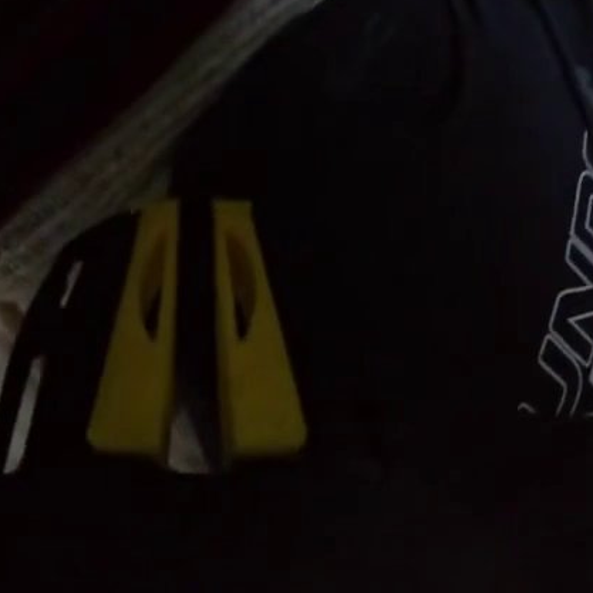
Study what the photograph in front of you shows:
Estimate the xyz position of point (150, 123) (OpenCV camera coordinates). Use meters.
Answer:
(-0.062, -0.075, 0.153)

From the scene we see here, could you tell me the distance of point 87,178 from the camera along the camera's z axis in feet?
0.47

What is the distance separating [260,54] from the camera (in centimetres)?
19.4

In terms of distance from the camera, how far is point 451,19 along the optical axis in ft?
0.80

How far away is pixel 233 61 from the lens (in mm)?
178

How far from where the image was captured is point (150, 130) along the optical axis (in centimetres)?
15.5

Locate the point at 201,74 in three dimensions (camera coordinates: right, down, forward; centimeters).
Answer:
(-4.1, -10.3, 16.3)

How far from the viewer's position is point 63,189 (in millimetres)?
135

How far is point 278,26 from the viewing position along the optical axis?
7.61 inches

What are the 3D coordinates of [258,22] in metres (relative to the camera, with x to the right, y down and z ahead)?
(-0.013, -0.142, 0.177)

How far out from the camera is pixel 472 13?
0.25 metres

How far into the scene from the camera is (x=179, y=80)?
0.15 meters
